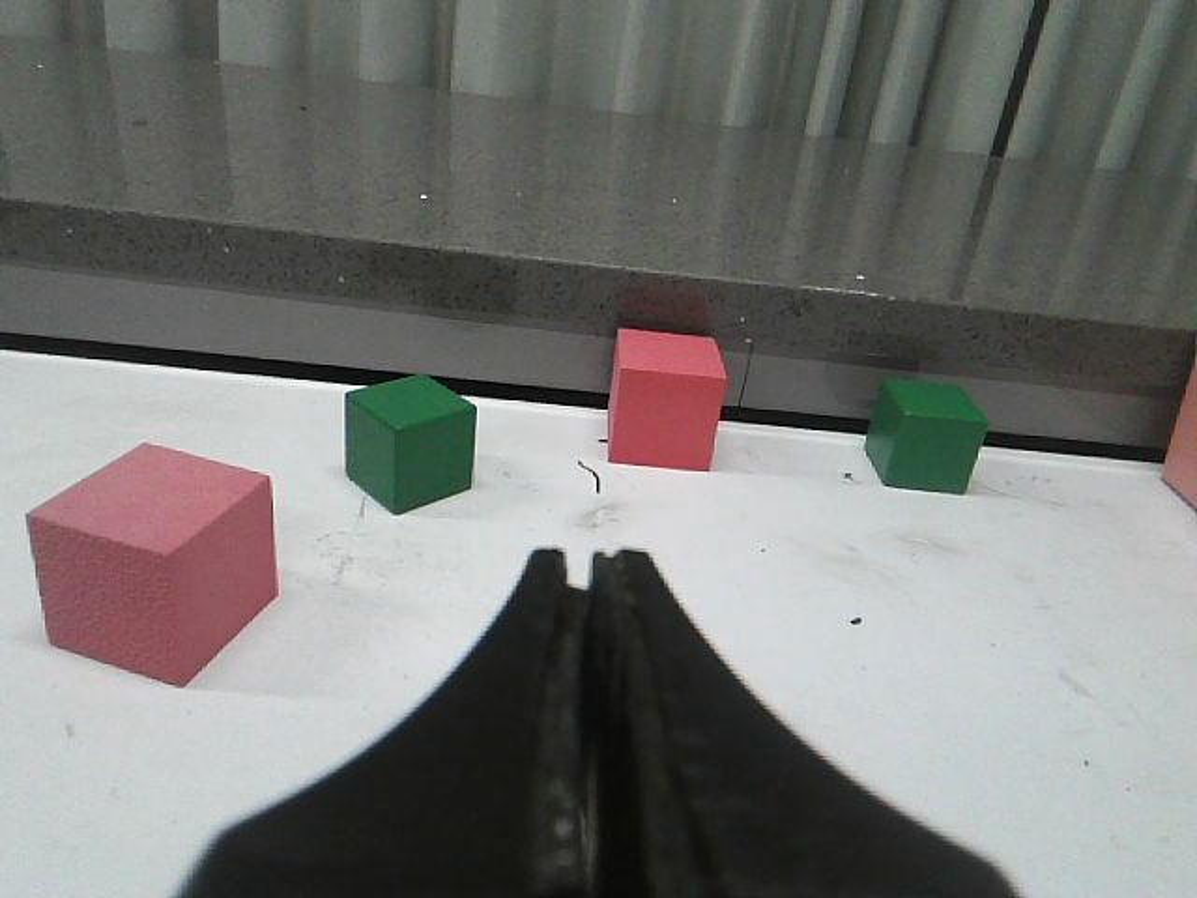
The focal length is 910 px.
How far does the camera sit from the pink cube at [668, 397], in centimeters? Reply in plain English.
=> In camera coordinates, the pink cube at [668, 397] has a depth of 50.8 cm.
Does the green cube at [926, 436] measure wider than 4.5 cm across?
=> yes
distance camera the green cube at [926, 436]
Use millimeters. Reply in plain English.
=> From where the picture was taken, the green cube at [926, 436] is about 524 mm away.
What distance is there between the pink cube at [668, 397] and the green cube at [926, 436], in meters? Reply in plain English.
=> The pink cube at [668, 397] and the green cube at [926, 436] are 0.150 m apart.
